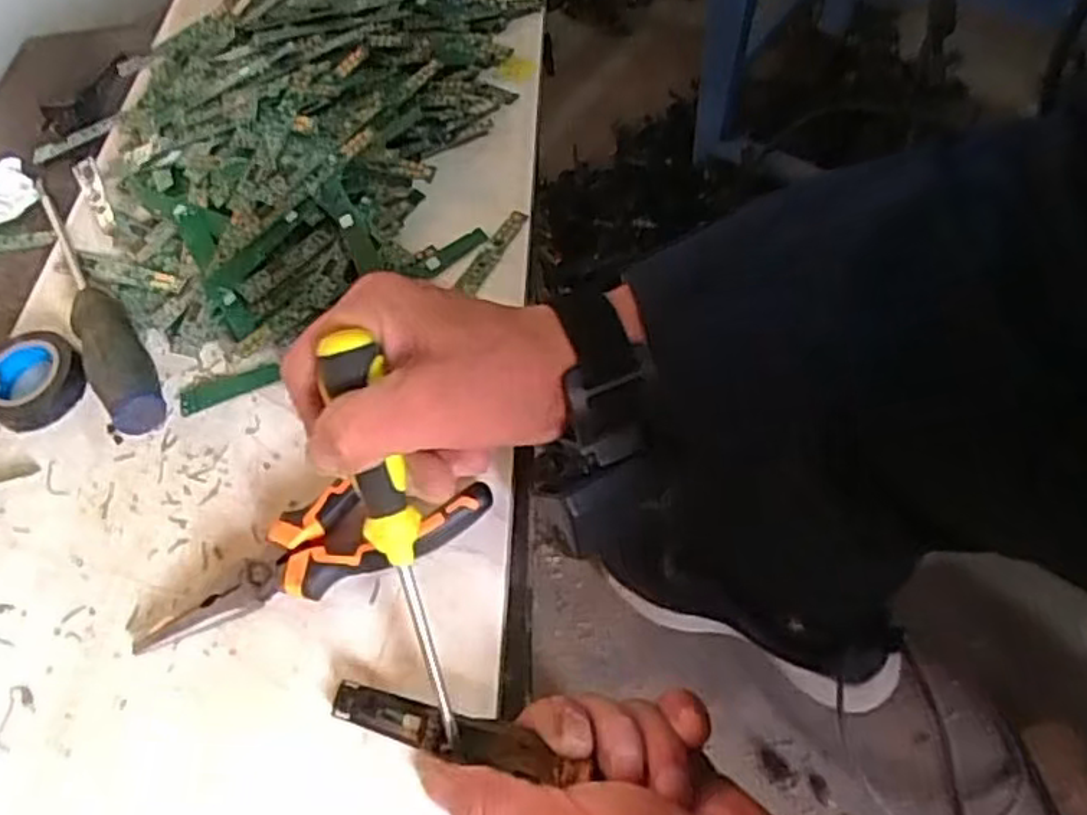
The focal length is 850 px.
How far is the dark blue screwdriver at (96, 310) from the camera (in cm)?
47.8
